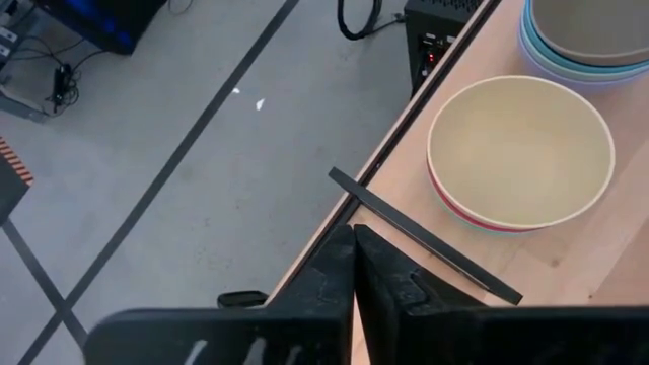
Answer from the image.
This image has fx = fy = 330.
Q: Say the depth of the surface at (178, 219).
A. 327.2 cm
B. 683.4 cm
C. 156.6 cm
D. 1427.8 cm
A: C
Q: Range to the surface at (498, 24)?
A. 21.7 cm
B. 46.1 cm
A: B
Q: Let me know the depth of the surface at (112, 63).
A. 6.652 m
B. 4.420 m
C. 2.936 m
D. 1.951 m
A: D
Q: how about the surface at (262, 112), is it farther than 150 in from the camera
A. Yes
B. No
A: B
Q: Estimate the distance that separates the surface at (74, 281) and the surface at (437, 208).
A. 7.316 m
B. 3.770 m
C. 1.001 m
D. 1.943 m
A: D
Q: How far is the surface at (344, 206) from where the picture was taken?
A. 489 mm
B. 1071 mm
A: A
